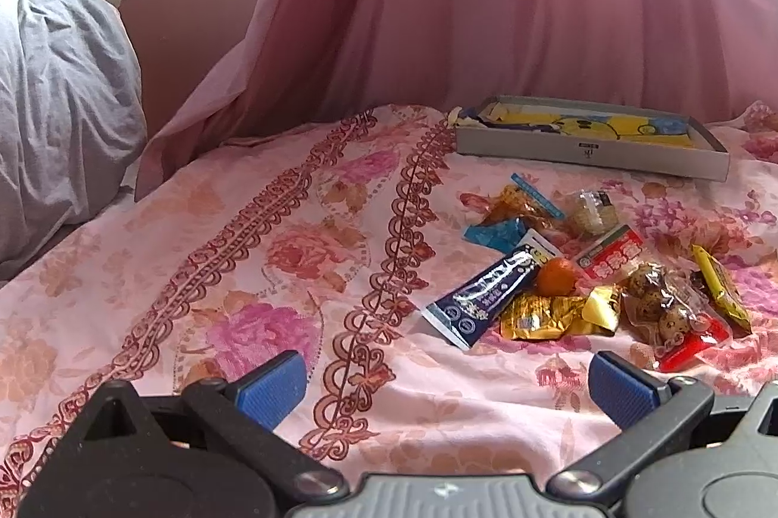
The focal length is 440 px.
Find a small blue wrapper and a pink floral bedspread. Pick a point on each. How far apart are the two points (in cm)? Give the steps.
Small blue wrapper: at (502, 236), depth ≈ 44.3 cm
Pink floral bedspread: at (313, 239), depth ≈ 43.1 cm
Offset in the image plane ≈ 19.0 cm
Depth offset = 44.3 − 43.1 = 1.2 cm
Straight-line distance = √(offset in the image plane² + depth offset²) = √(19.0² + 1.2²) = 19.0 cm
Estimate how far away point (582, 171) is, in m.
0.51
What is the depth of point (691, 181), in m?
0.48
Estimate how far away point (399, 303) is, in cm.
34.8
